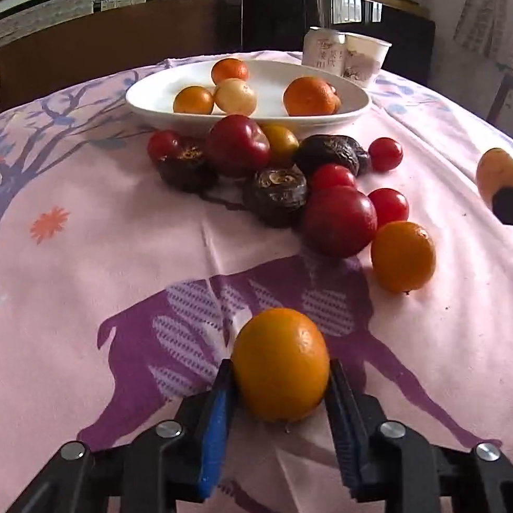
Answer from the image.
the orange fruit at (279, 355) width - 3.2 centimetres
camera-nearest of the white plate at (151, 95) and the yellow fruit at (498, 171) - the yellow fruit
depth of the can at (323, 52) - 36.9 centimetres
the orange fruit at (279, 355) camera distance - 10.1 centimetres
